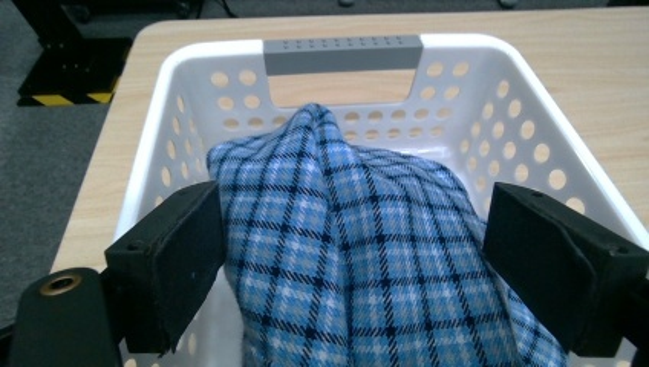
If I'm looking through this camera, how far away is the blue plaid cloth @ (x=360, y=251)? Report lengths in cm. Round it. That's 9cm.
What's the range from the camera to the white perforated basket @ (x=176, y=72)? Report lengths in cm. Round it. About 15cm from the camera.
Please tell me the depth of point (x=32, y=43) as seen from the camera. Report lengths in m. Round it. Its depth is about 1.28m.
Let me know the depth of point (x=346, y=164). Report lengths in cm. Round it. That's 9cm.
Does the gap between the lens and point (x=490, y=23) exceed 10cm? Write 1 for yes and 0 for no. 1
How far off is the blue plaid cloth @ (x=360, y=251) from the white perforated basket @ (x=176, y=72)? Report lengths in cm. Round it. Best guess: 12cm.
